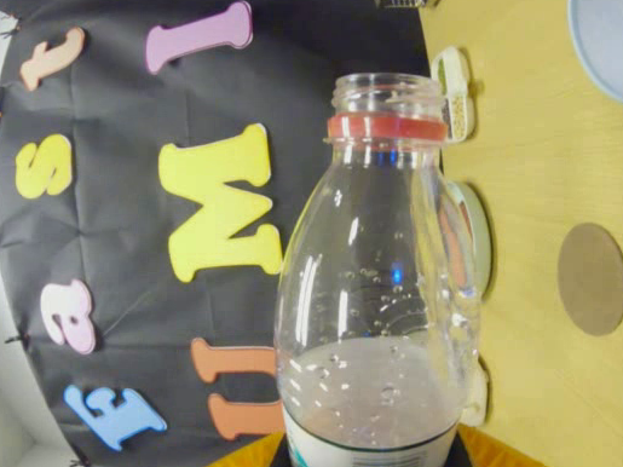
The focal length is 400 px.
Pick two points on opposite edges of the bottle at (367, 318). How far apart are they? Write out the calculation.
Physical size ~ 5.3 cm
Opposite edges: (276, 318), (477, 318)
Size in pixels = 477 - 276 = 201 px
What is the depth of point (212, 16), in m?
0.701
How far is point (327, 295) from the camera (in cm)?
9.4
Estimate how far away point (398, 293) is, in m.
0.092
